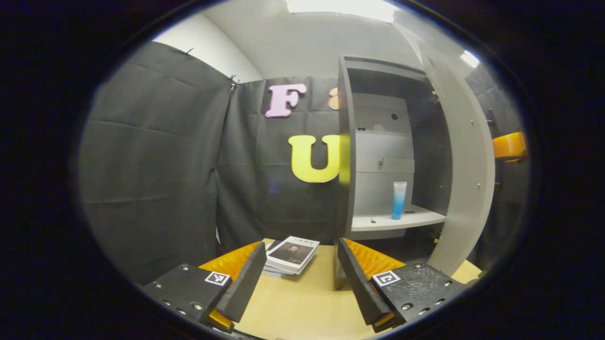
- the white shelf at (401, 220) depth value: 38.3 cm.
- farther of the spot at pixel (375, 196) and the spot at pixel (371, 267): The spot at pixel (375, 196).
- the spot at pixel (263, 205) or the spot at pixel (364, 162) in front: The spot at pixel (364, 162).
- sensor-to-spot at pixel (207, 260) distance: 68.5 cm.
- depth reading for the spot at pixel (397, 104): 61.3 cm.
- sensor-to-spot at pixel (254, 222) distance: 92.3 cm.
- the spot at pixel (375, 196) to the spot at pixel (371, 267) dist: 62.1 cm.
